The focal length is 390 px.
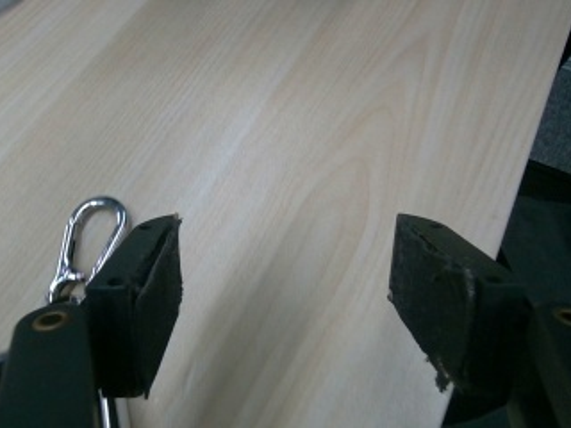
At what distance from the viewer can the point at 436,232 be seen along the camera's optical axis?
0.299 ft

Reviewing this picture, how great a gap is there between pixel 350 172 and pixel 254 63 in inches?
2.71

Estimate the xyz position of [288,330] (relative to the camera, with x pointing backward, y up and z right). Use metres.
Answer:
(-0.136, -0.041, 0.001)

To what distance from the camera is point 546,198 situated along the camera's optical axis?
0.32 m

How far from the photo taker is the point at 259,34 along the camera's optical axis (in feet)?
0.61

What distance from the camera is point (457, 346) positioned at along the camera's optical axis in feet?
0.24

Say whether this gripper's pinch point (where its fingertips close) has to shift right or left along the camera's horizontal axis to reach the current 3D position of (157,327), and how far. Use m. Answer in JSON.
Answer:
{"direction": "left", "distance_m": 0.028}

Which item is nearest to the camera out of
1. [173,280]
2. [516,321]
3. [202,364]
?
[516,321]

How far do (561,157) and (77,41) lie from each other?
3.311 ft

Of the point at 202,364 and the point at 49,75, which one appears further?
the point at 49,75

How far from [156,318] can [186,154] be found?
0.09 m

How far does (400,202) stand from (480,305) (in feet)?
0.30

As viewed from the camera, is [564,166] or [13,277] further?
[564,166]

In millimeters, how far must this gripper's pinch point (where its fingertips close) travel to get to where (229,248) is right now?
39

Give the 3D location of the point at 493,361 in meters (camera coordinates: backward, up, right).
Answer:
(-0.072, -0.026, 0.037)

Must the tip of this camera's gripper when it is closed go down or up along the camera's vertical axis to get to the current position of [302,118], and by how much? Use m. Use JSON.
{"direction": "up", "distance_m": 0.049}

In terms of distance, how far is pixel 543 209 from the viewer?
0.27 metres

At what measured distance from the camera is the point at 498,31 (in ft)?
0.66

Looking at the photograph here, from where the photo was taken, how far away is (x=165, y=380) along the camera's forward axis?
0.414 ft

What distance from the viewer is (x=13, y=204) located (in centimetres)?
14.3

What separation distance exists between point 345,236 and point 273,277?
0.03 metres

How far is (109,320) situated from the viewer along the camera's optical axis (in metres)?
0.07

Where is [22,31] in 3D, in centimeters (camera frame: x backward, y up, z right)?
(-17.4, 8.7, -12.5)

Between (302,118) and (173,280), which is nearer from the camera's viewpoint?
(173,280)

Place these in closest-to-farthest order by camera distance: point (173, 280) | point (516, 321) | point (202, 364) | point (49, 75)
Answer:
point (516, 321)
point (173, 280)
point (202, 364)
point (49, 75)

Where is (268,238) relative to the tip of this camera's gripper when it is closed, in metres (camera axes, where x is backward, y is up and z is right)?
(-0.034, -0.002, -0.008)

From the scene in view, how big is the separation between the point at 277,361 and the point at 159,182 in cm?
8.1
